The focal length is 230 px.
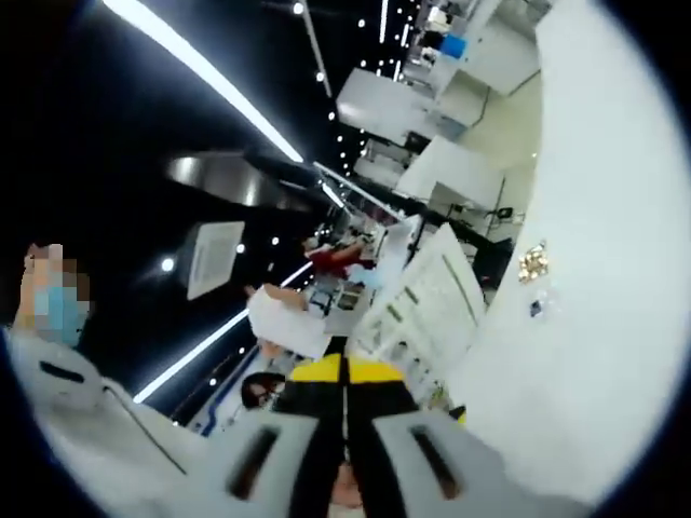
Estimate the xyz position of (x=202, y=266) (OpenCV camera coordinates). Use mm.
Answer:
(-1710, 104, 2287)

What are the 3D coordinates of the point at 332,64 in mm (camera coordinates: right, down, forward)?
(-282, -3605, 3074)

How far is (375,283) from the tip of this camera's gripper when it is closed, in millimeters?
547

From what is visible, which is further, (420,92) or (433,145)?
(420,92)

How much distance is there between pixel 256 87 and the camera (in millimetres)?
2040

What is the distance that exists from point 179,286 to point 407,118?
15.244 ft

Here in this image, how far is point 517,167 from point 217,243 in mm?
3236

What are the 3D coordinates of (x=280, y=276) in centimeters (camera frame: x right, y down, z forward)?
(-164.6, 48.1, 539.7)

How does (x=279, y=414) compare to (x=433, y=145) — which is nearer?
(x=279, y=414)

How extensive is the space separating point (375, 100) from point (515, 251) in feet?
14.897

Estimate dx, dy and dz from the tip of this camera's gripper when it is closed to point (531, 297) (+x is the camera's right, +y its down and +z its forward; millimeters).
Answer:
(273, 6, 132)

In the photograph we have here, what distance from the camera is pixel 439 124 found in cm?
334.1

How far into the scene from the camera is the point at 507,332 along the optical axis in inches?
11.10

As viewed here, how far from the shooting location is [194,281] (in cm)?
223.2

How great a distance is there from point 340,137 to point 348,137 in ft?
0.624

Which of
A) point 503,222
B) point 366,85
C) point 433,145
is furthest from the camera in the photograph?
point 366,85

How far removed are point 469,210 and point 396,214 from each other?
165.3 centimetres

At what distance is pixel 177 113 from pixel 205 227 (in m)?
1.254

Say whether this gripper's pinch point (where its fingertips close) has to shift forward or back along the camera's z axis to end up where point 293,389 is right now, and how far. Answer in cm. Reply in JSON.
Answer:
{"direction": "back", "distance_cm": 4.4}

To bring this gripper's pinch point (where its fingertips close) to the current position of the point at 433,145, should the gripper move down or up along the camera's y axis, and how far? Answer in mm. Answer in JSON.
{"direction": "up", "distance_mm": 987}

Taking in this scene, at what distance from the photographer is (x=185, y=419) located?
2628 mm

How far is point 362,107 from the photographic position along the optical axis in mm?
3780

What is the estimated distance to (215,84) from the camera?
126.4cm

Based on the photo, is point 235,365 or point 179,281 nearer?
point 179,281

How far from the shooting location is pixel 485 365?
0.298 m

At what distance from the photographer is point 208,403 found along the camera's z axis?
3.176 meters

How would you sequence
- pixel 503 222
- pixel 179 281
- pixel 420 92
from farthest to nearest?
pixel 420 92 → pixel 179 281 → pixel 503 222
